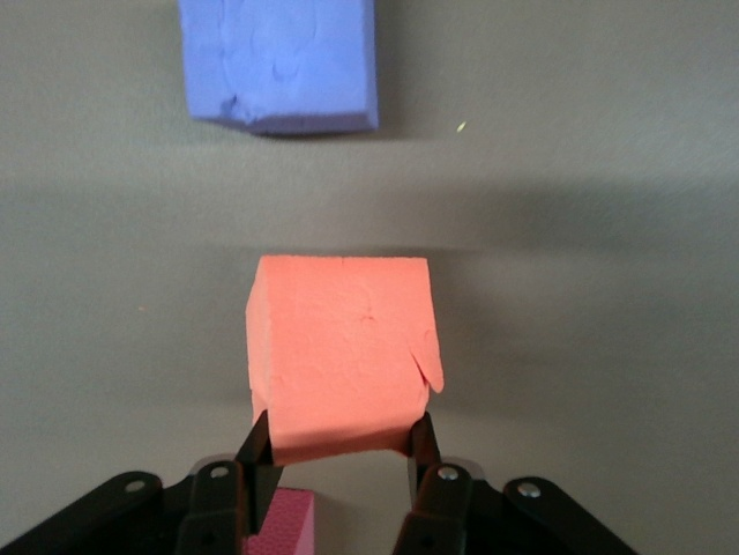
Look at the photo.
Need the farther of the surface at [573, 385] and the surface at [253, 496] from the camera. The farther one is the surface at [573, 385].
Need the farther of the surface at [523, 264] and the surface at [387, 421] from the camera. The farther one is the surface at [523, 264].
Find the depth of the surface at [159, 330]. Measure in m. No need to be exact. It's about 0.24 metres away.
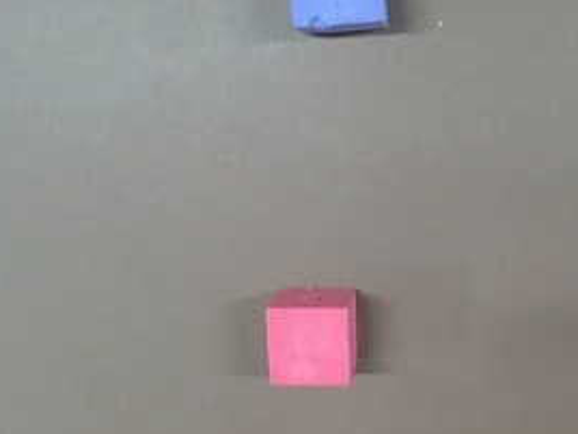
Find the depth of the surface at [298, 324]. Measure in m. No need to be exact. It's about 0.60 metres away.
